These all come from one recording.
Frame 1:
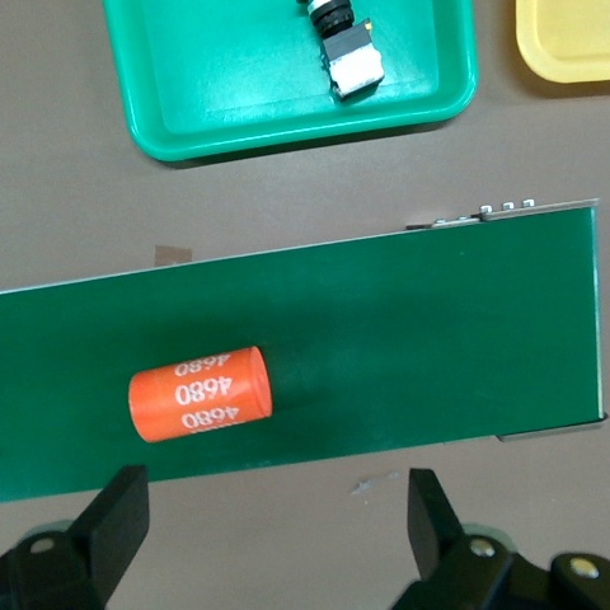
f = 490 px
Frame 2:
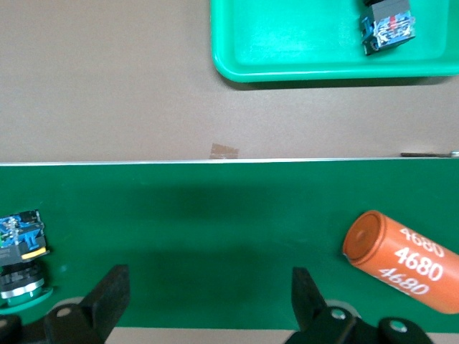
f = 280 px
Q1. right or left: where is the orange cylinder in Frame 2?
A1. Right.

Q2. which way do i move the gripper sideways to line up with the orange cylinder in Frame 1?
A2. Left.

